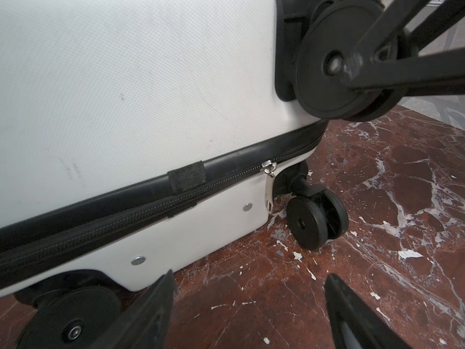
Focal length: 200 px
### After a vertical cut through the gripper's center, which piece, right or left, should I keep to hold on to the black caster wheel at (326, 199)?
right

### Swinging the camera right or left would put the black caster wheel closer to the centre of view. Which is it?
right

